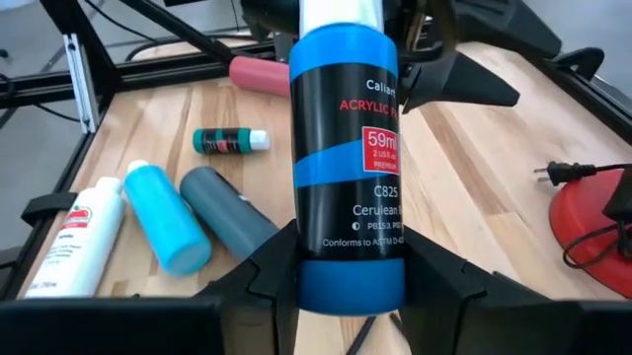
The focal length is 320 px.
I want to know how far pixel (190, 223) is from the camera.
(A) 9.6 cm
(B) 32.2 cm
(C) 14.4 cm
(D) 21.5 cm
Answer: (B) 32.2 cm
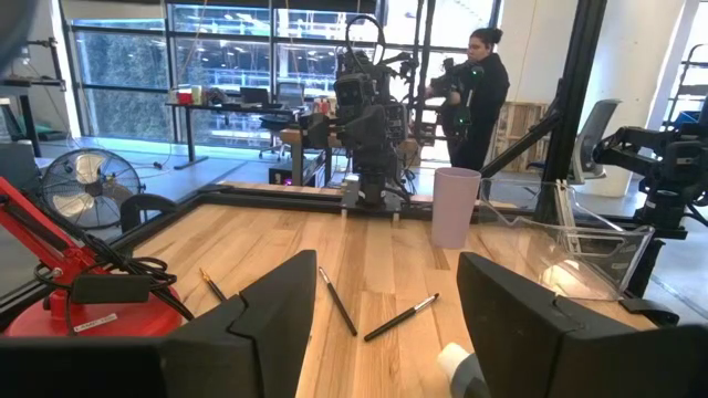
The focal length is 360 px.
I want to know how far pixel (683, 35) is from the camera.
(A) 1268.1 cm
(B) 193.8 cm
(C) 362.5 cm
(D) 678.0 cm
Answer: (C) 362.5 cm
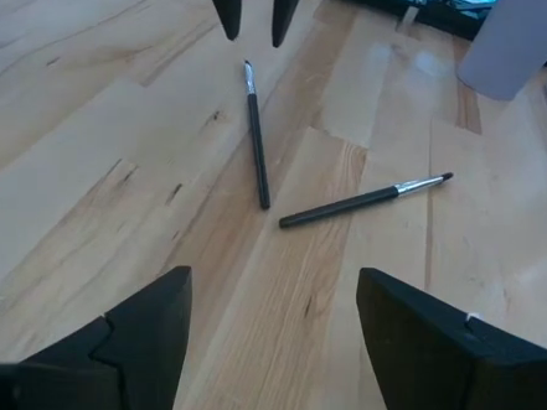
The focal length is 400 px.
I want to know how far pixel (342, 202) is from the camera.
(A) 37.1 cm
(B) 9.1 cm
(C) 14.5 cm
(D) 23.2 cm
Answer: (D) 23.2 cm
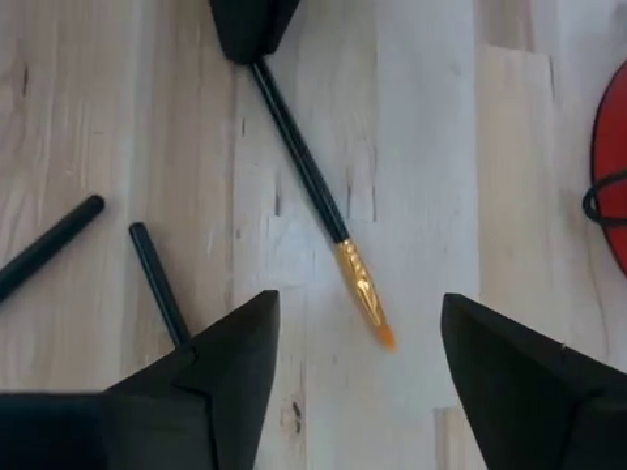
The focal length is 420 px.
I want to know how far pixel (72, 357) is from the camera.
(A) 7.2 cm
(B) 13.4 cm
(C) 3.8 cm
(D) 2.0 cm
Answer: (B) 13.4 cm
